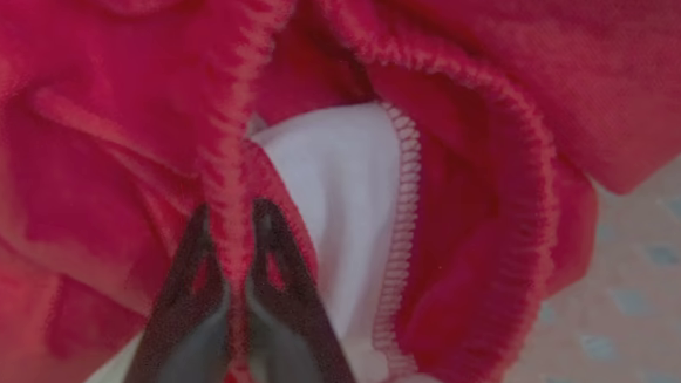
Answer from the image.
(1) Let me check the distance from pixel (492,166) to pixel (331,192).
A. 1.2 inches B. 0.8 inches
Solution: A
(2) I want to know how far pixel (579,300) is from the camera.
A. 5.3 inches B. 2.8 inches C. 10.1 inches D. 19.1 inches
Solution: A
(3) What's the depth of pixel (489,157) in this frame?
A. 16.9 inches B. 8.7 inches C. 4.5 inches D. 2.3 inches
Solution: C
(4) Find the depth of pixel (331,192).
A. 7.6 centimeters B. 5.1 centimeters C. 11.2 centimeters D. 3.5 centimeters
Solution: C
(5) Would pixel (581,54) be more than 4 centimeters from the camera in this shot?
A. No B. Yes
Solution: B
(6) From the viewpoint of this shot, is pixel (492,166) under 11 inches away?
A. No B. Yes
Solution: B
